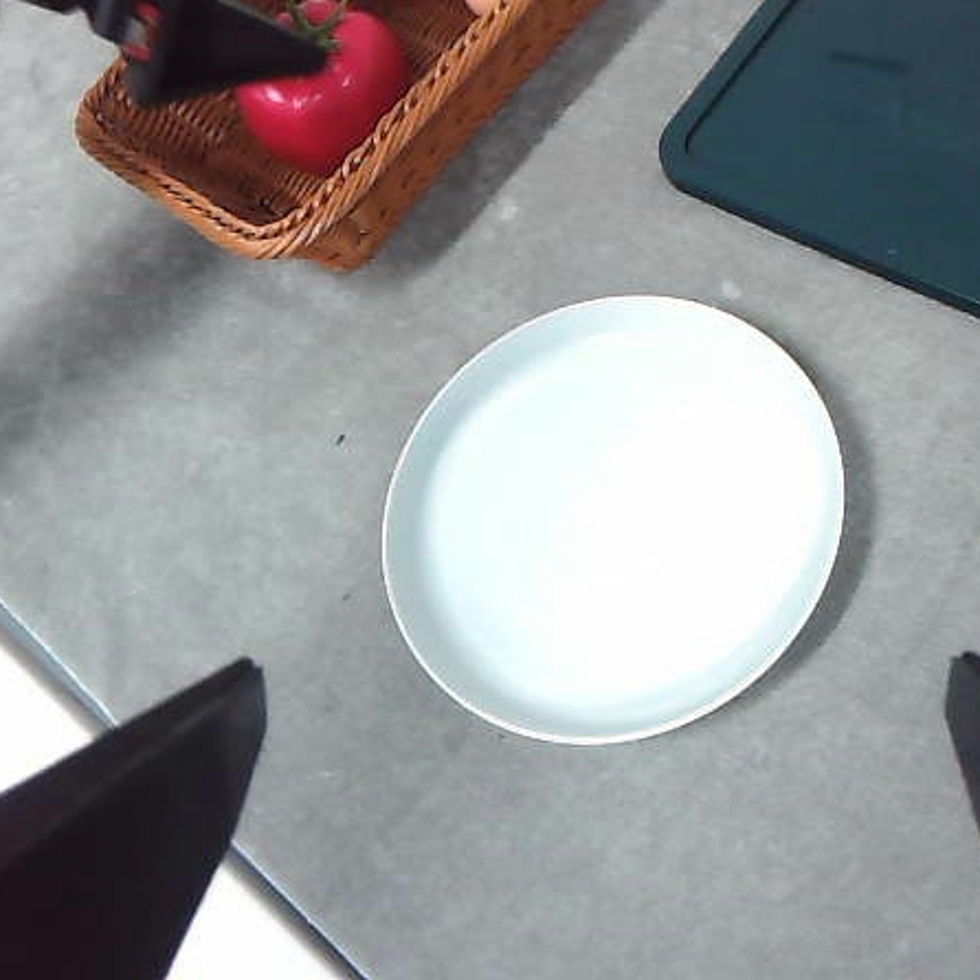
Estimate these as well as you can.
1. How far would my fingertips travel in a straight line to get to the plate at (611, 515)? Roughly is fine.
About 0.27 m from the plate.
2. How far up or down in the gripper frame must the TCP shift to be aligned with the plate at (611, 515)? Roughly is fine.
It's 0.10 m down in the gripper's frame.
